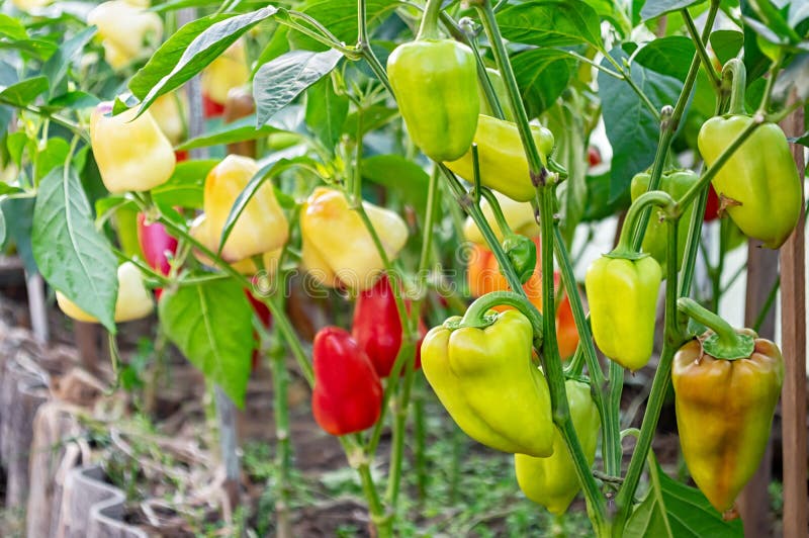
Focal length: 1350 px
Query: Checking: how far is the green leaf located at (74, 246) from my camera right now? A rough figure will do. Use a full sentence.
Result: The green leaf located at (74, 246) has a depth from the camera of 939 mm.
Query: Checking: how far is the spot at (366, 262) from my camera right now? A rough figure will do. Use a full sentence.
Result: The spot at (366, 262) has a depth from the camera of 1073 mm.
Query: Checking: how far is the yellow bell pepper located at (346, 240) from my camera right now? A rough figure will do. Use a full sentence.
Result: The yellow bell pepper located at (346, 240) has a depth from the camera of 1056 mm.
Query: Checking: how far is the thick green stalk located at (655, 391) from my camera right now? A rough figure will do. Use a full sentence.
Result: The thick green stalk located at (655, 391) has a depth from the camera of 768 mm.
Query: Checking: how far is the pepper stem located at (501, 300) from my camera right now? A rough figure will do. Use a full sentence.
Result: The pepper stem located at (501, 300) has a depth from the camera of 746 mm.
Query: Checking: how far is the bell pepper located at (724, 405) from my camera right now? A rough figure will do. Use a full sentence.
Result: The bell pepper located at (724, 405) has a depth from the camera of 751 mm.
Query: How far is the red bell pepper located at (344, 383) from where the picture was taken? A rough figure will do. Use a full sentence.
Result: The red bell pepper located at (344, 383) has a depth from the camera of 1085 mm.
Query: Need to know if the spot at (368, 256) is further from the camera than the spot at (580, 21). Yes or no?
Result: Yes.
